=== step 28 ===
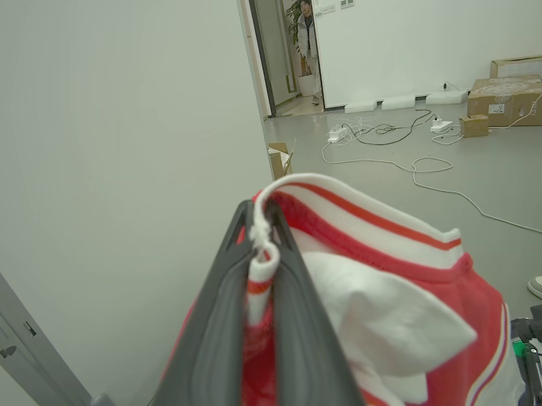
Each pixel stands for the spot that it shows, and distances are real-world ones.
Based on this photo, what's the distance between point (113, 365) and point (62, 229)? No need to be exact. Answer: 37 centimetres
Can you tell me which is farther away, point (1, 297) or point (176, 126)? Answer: Point (176, 126)
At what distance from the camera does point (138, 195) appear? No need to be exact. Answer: 68 centimetres
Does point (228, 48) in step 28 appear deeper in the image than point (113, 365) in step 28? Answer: Yes
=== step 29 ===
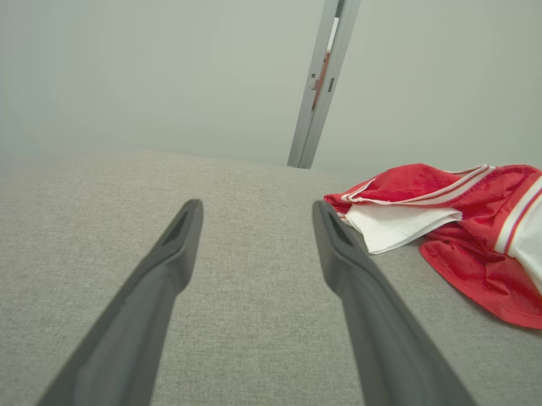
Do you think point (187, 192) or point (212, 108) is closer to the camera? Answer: Point (187, 192)
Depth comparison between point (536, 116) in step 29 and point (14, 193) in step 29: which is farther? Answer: Point (536, 116) in step 29
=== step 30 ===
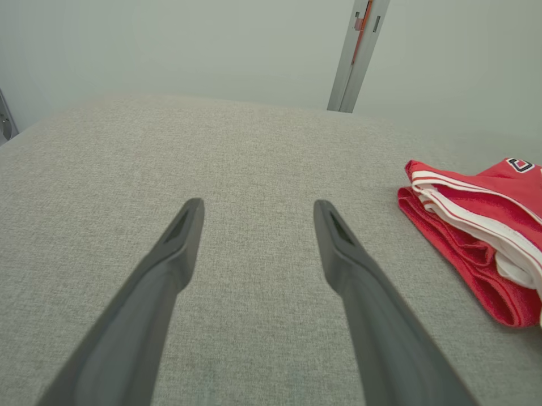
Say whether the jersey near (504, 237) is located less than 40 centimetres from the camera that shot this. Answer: Yes
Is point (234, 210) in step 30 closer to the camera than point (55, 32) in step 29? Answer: Yes
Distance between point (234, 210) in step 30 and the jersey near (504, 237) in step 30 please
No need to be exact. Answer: 21 centimetres
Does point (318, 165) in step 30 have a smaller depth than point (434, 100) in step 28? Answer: Yes
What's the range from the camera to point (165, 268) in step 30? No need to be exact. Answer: 7 centimetres
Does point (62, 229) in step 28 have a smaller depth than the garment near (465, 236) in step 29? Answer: No
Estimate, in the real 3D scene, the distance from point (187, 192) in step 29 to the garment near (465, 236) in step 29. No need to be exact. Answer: 33 centimetres
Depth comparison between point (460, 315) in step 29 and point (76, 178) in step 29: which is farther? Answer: Point (76, 178) in step 29
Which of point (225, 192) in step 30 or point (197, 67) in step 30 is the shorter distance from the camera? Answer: Point (225, 192) in step 30
